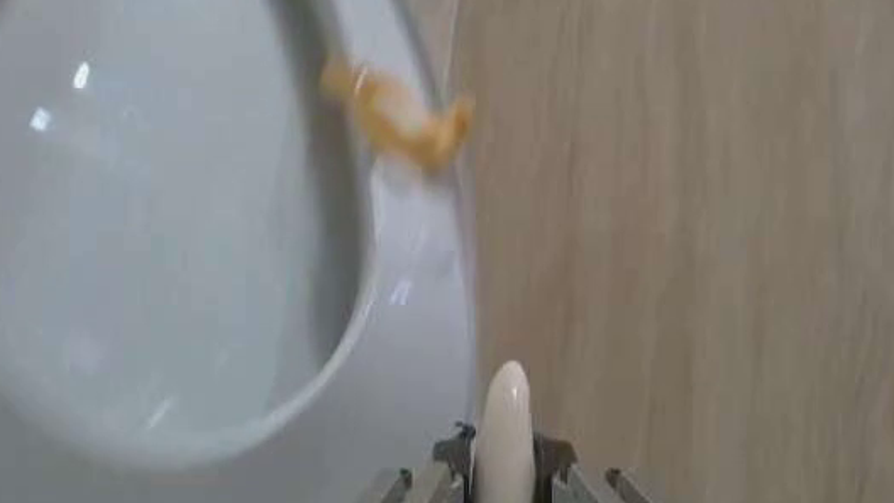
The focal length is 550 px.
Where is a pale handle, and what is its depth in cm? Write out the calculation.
Location: (507, 437)
Edges: (474, 441), (532, 441)
Size in pixels = 532 - 474 = 58 px
True size ≈ 2.0 cm
Depth = focal length * true size / size in pixels = 550 * 2.0 / 58 = 19.0 cm
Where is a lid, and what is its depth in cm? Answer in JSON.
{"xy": [121, 210], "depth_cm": 28.2}
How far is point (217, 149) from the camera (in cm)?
32.7
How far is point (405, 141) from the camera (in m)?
0.37
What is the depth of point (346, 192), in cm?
36.8
